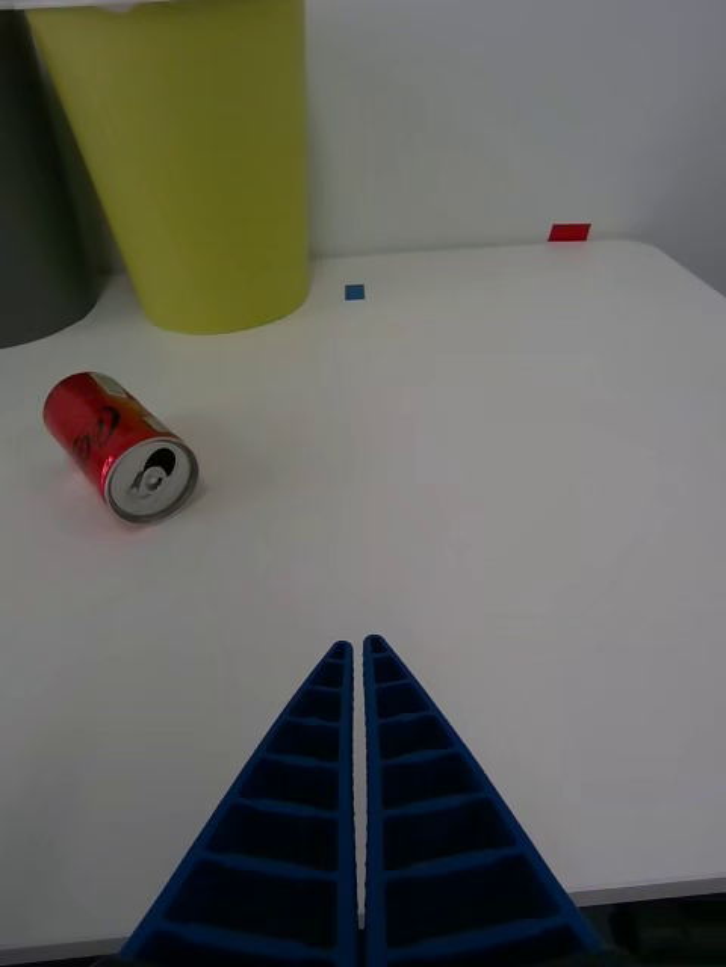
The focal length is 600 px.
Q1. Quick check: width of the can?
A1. 4.7 cm.

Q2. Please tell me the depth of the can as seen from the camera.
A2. 30.3 cm.

